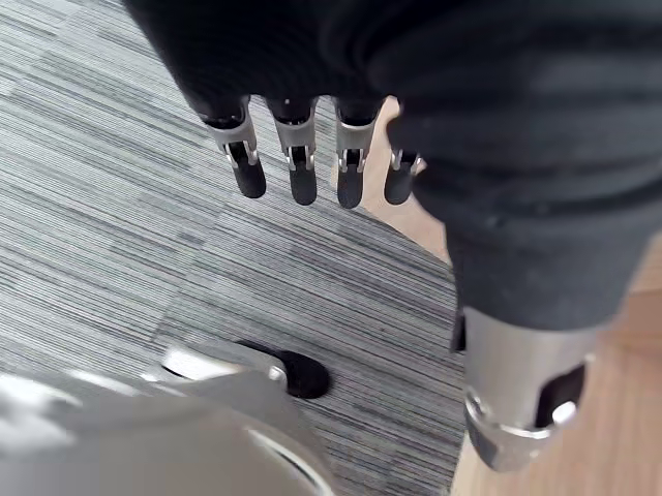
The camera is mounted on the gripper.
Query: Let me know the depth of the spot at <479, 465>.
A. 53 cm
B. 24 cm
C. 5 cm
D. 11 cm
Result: A
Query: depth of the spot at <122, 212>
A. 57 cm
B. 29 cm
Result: A
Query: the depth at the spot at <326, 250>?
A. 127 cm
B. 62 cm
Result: B
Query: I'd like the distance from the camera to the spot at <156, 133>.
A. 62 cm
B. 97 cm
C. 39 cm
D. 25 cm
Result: A
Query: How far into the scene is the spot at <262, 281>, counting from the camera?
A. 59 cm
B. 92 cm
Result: A
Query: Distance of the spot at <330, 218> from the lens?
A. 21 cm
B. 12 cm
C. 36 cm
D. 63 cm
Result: D
